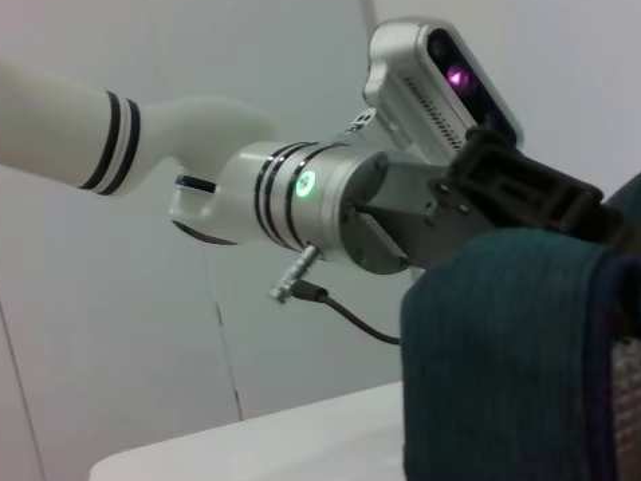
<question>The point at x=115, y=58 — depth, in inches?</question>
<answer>53.5 in</answer>
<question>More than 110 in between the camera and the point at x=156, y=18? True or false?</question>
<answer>False</answer>
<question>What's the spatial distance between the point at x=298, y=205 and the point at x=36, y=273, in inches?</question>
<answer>45.4 in</answer>
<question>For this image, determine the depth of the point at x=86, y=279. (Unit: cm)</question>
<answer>142.7 cm</answer>
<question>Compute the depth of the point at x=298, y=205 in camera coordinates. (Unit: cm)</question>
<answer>37.8 cm</answer>
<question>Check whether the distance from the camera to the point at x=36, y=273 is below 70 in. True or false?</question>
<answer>True</answer>
